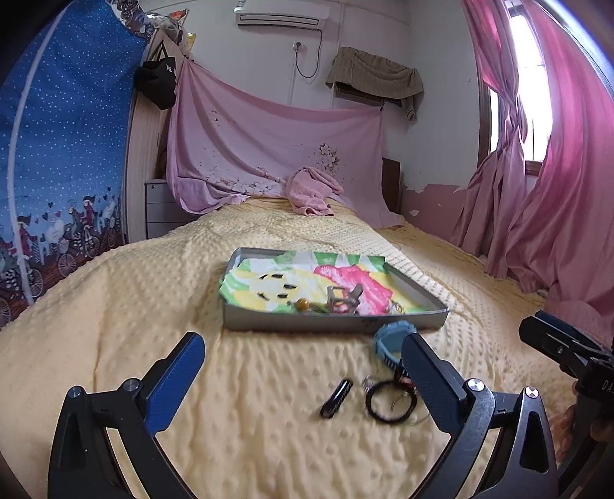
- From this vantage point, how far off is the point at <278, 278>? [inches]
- 17.2 in.
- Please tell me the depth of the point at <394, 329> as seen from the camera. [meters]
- About 0.272 m.
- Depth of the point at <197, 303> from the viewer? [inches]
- Roughly 12.0 in from the viewpoint.
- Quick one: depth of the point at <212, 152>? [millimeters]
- Depth: 1363 mm.
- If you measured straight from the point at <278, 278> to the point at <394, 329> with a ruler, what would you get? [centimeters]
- Straight line: 23.6 cm.
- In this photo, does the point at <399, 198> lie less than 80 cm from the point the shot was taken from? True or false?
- false
